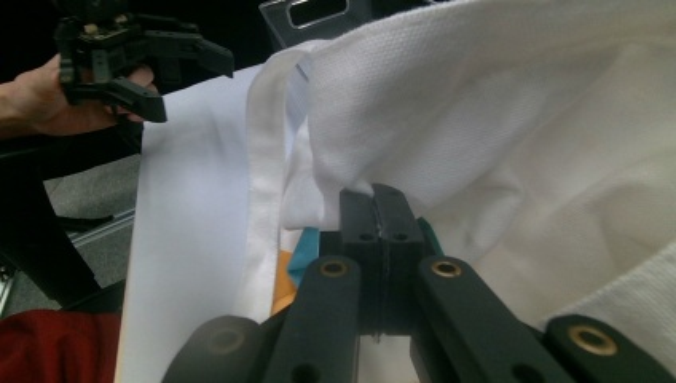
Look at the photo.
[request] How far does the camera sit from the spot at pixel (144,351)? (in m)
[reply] 0.227 m.
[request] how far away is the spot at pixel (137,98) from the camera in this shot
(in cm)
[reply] 24.4 cm.
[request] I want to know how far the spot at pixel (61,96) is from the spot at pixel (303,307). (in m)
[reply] 0.381 m.
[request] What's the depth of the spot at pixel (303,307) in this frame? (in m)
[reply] 0.060 m.
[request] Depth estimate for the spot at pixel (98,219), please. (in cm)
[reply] 135.8 cm.
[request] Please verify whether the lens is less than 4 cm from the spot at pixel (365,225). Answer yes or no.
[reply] No.
